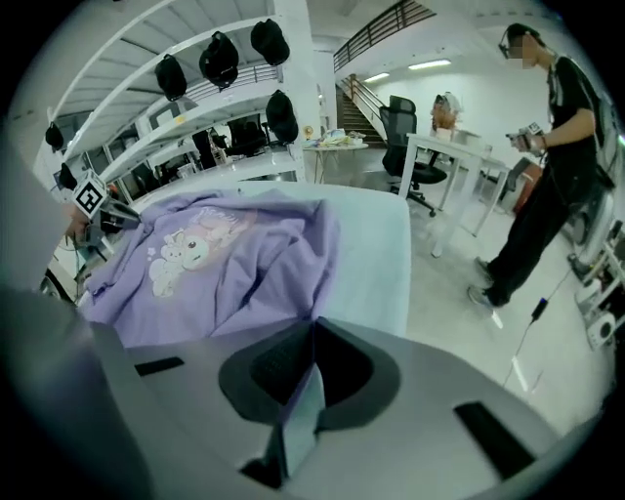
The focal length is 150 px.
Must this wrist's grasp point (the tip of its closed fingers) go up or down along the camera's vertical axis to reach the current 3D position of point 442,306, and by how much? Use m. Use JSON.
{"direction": "down", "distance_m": 0.296}

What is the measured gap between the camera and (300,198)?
281 mm

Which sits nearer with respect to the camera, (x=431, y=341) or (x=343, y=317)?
(x=343, y=317)

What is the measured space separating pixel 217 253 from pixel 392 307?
0.212 meters

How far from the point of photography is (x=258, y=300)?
0.126m

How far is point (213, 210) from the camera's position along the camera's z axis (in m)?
0.262

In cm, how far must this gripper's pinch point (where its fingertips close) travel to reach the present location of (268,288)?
4.5

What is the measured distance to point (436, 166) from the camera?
3.984 feet

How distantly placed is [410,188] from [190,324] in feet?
6.378

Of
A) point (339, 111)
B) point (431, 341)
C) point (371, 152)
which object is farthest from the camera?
point (371, 152)

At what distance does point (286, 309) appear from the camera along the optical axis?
12.1 cm

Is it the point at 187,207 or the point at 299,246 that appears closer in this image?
the point at 299,246

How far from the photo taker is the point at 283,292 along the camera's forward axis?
126 mm

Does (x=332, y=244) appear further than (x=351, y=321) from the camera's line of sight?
Yes

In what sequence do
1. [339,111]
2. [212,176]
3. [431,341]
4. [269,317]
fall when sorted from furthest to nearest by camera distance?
[339,111]
[212,176]
[431,341]
[269,317]

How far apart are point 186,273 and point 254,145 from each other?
1890 mm

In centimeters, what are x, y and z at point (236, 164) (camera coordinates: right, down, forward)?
(-60.1, -63.8, 97.4)

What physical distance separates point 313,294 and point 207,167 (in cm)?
270.3

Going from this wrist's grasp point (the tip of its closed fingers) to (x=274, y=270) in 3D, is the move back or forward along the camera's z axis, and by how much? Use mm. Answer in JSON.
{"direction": "forward", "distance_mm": 27}

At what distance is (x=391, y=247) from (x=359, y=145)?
2.918 feet

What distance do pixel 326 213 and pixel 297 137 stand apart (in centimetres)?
75.3

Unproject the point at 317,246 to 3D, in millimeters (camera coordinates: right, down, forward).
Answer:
(3, 0, 146)

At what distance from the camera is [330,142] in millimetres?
801

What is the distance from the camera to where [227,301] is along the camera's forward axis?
0.128 m

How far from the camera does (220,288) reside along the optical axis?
133mm

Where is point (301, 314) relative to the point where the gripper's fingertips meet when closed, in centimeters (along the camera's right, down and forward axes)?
(-0.4, 0.4, 1.0)

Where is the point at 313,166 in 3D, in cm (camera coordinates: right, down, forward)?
(-0.6, -65.4, 110.9)
